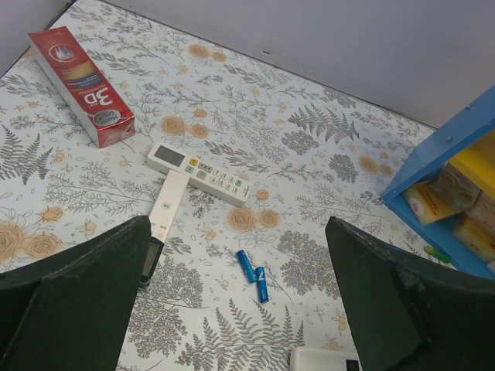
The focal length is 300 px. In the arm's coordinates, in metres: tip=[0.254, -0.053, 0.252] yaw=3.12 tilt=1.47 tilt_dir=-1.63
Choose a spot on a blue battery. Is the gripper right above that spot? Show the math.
Blue battery: pixel (246, 266)
Where the gripper would land: (170, 314)
Gap right in the image ≈ 0.085 m
Gap up in the image ≈ 0.062 m
Image right, in the arm's axes = (cos(yaw), sin(yaw)) = (cos(3.12), sin(3.12)) = (-1.000, 0.022)
Image up, in the arm's axes = (-sin(yaw), cos(yaw)) = (-0.022, -1.000)
Move = gap right × image right + gap up × image up = 0.085 × (-1.000, 0.022) + 0.062 × (-0.022, -1.000) = (-0.086, -0.060) m
New position = tip + move = (0.254, -0.053) + (-0.086, -0.060) = (0.168, -0.113) m
Distance to move = √((-0.086)² + (-0.060)²) = 0.105 m
Lined up (within 0.02 m)? 0.105 ≥ 0.02, so no
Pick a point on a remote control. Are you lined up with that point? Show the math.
Remote control: pixel (212, 179)
Where the gripper would land: (170, 314)
Gap right in the image ≈ 0.030 m
Gap up in the image ≈ 0.174 m
Image right, in the arm's axes = (cos(yaw), sin(yaw)) = (cos(3.12), sin(3.12)) = (-1.000, 0.022)
Image up, in the arm's axes = (-sin(yaw), cos(yaw)) = (-0.022, -1.000)
Move = gap right × image right + gap up × image up = 0.030 × (-1.000, 0.022) + 0.174 × (-0.022, -1.000) = (-0.034, -0.173) m
New position = tip + move = (0.254, -0.053) + (-0.034, -0.173) = (0.220, -0.226) m
Distance to move = √((-0.034)² + (-0.173)²) = 0.176 m
Lined up (within 0.02 m)? 0.176 ≥ 0.02, so no
